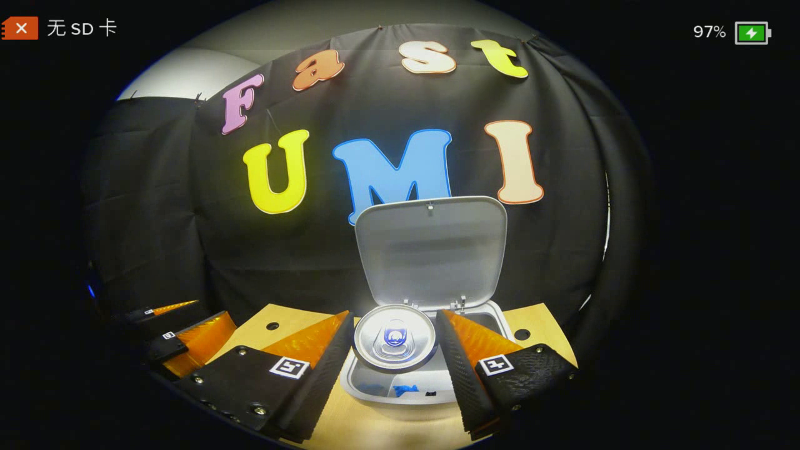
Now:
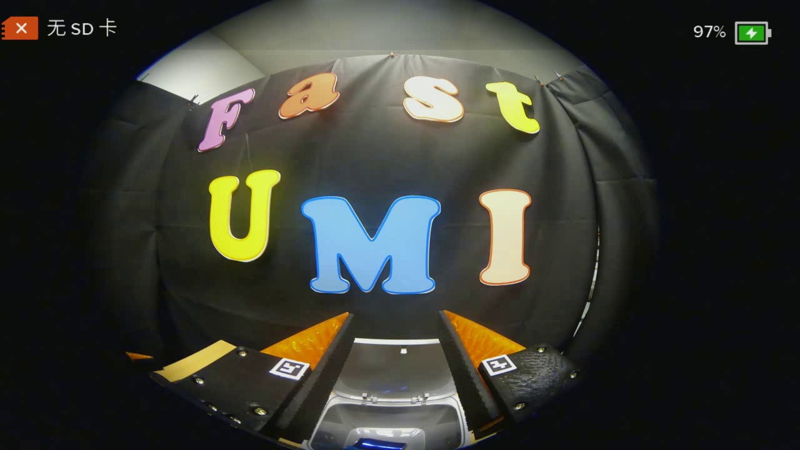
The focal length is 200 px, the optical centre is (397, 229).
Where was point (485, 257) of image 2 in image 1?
[499, 178]
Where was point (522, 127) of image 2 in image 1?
[511, 72]
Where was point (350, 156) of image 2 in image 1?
[366, 108]
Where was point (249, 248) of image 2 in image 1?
[290, 198]
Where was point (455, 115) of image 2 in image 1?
[449, 67]
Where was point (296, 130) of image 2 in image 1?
[313, 97]
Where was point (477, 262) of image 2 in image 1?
[493, 182]
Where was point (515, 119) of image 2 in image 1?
[503, 67]
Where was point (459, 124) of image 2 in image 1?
[454, 74]
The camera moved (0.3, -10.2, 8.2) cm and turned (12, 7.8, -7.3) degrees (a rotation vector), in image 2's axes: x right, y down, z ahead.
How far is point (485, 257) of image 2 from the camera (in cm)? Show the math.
In image 1: (499, 178)
Lens distortion: too large to triangulate
Depth by eye ≈ 48.7 cm
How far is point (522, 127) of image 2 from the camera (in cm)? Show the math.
In image 1: (511, 72)
Lens distortion: too large to triangulate
Depth by eye ≈ 47.2 cm
